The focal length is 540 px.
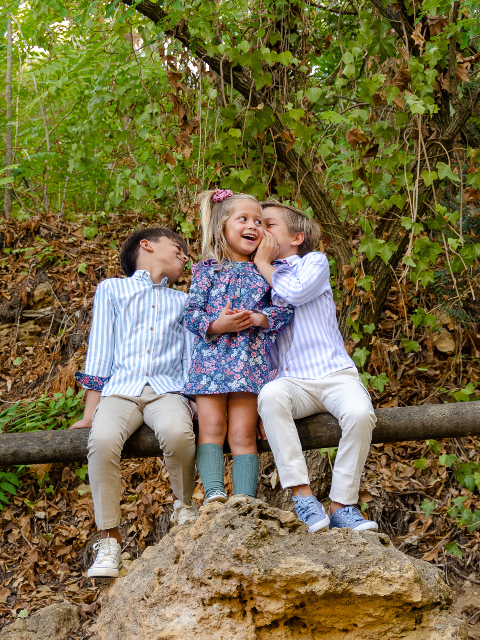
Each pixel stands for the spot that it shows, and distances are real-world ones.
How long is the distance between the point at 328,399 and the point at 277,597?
95 centimetres

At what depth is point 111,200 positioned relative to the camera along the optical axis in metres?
4.00

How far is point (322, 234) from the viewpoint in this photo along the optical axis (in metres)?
3.77

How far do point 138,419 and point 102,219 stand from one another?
3482mm

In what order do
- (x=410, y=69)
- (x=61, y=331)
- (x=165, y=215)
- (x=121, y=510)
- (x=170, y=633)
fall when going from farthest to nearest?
(x=165, y=215), (x=61, y=331), (x=121, y=510), (x=410, y=69), (x=170, y=633)

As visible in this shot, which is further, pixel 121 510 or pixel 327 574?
pixel 121 510

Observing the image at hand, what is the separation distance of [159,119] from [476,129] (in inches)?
101

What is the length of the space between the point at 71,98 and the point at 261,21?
2.90 meters

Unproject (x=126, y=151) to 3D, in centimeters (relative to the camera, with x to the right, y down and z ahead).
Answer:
(-104, -153, 487)

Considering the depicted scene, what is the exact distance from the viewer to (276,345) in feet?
8.96

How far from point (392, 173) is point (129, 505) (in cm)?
285

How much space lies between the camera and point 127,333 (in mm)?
2750

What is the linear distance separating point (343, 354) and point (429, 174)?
1.36m

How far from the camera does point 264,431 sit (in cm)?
244

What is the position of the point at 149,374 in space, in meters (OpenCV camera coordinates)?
(-0.44, 0.27, 2.61)

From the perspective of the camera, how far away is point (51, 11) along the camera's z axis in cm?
349

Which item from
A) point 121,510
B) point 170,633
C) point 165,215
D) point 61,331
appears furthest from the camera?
point 165,215

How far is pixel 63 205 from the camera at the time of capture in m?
5.69

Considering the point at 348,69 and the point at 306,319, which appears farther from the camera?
the point at 348,69

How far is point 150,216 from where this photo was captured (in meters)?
5.45

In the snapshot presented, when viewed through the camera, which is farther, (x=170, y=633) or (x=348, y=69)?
(x=348, y=69)

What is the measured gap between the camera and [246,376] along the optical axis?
2438 millimetres

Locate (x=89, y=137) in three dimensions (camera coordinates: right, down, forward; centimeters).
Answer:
(-115, -140, 411)
